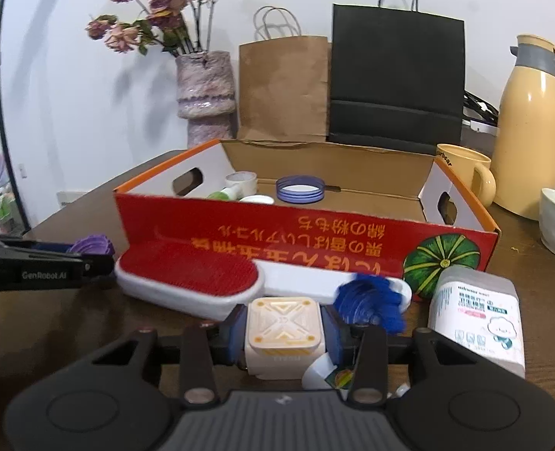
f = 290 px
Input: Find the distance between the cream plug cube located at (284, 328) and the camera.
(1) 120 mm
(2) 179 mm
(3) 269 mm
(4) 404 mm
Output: (1) 120 mm
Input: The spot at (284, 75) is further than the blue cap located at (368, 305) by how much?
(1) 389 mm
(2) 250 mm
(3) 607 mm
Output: (1) 389 mm
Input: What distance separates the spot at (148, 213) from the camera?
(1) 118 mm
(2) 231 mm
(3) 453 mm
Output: (2) 231 mm
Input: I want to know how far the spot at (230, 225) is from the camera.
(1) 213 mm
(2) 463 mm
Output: (1) 213 mm
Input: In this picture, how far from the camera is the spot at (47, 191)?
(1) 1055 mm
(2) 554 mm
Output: (1) 1055 mm
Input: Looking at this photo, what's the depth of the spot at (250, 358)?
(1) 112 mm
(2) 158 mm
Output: (1) 112 mm
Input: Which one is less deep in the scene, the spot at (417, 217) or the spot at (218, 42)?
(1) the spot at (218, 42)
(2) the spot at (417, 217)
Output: (2) the spot at (417, 217)
